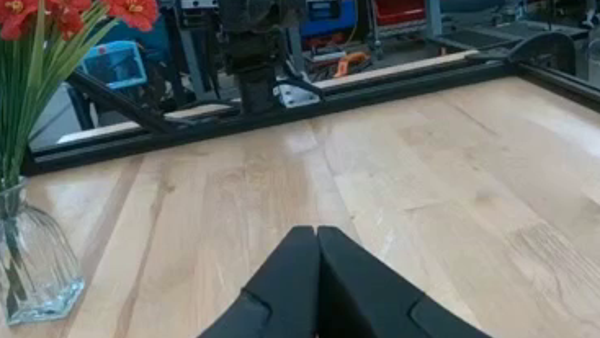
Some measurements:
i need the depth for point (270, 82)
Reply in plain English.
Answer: Point (270, 82) sits 74 centimeters from the camera.
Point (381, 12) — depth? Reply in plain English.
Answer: The distance from the camera to point (381, 12) is 398 centimeters.
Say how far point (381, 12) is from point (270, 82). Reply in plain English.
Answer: Straight-line distance, point (381, 12) to point (270, 82): 347 centimeters.
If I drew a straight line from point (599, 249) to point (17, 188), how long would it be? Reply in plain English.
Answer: Straight-line distance, point (599, 249) to point (17, 188): 43 centimeters.
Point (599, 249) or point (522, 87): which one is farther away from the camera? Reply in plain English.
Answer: Of point (599, 249) and point (522, 87), the more remote from the camera is point (522, 87).
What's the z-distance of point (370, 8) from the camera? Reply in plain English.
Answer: Point (370, 8) sits 392 centimeters from the camera.
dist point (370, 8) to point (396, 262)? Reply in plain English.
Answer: Point (396, 262) lies at a distance from point (370, 8) of about 375 centimeters.
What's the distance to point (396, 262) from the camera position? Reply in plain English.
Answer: The z-distance from the camera to point (396, 262) is 41 centimeters.
